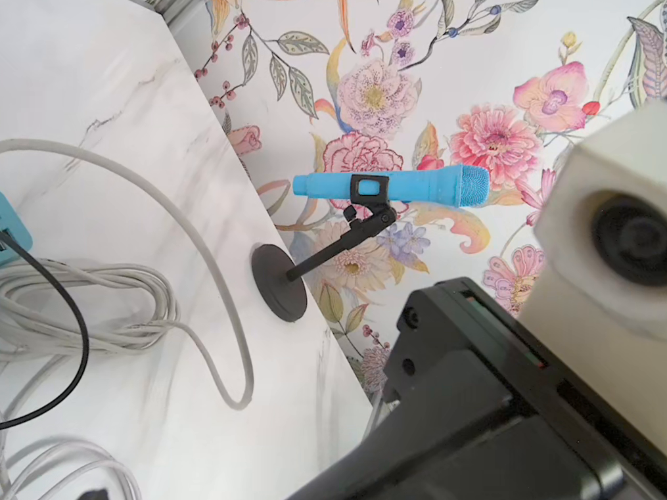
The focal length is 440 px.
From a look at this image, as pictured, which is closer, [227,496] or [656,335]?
[656,335]

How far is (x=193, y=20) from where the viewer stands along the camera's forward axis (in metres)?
0.777

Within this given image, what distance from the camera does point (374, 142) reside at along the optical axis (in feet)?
2.410

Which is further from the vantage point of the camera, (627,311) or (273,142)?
(273,142)

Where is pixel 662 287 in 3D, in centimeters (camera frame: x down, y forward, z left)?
(0.6, 8.7, -5.6)

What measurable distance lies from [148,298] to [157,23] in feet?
1.643

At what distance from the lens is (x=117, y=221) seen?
408mm

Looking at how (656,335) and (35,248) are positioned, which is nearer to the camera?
(656,335)

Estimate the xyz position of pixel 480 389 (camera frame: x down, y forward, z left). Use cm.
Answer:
(3.6, 12.8, -3.9)

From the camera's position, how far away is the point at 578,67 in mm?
656

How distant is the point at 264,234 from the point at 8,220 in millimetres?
423

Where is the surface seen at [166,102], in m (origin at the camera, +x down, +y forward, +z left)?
(-0.194, 0.599, 0.237)

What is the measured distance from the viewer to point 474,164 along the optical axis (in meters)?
0.705

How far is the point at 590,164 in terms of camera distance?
8.6cm

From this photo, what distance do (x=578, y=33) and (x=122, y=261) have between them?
0.640 metres

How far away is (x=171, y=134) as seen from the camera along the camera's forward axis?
0.573 metres

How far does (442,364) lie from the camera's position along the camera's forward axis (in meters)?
0.135

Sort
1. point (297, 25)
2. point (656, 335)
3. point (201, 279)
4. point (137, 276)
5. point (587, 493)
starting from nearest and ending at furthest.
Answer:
point (656, 335)
point (587, 493)
point (137, 276)
point (201, 279)
point (297, 25)

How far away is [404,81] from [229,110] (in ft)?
0.997

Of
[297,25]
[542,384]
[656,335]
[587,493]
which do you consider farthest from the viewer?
[297,25]

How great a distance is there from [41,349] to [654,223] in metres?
0.325

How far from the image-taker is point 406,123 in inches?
28.34

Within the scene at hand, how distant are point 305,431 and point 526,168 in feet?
1.531
